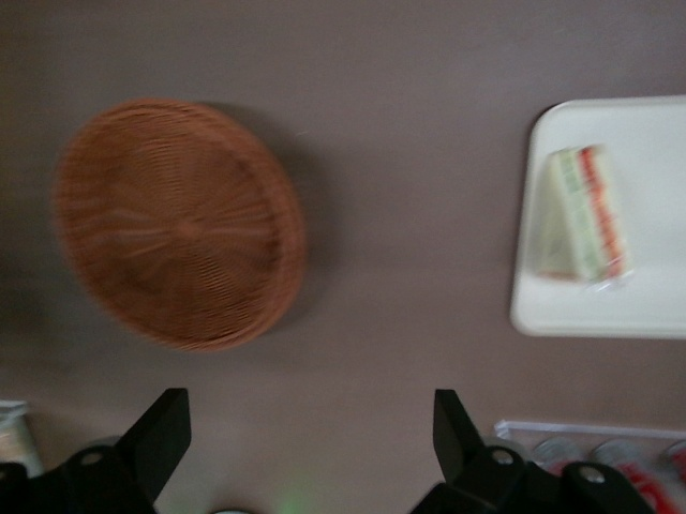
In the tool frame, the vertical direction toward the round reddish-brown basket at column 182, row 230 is up.
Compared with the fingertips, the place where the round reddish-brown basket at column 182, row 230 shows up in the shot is higher.
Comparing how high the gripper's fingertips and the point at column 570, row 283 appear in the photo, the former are lower.
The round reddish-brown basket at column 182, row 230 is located 15.7 inches from the end effector's fingertips.
